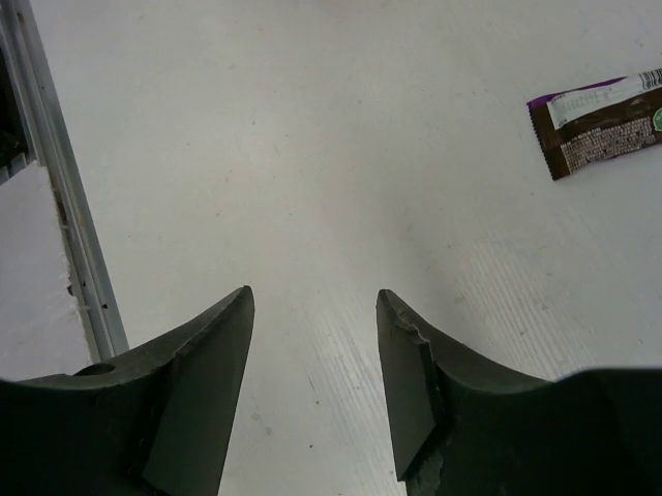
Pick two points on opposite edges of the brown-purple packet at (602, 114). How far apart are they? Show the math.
Real size ≈ 5.1 cm
Endpoints: (593, 85), (617, 157)
Size in the image = √((617 − 593)² + (157 − 85)²) = 76 px
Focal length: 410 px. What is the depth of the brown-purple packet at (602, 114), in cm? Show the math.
Distance = focal length × real size / size in the image = 410 × 5.1 / 76 = 27.5 cm
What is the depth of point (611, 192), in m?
0.270
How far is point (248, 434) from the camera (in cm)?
32.7
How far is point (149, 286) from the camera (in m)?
0.380
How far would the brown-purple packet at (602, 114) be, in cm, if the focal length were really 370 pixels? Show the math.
Distance = focal length × real size / size in the image = 370 × 5.1 / 76 = 24.8 cm
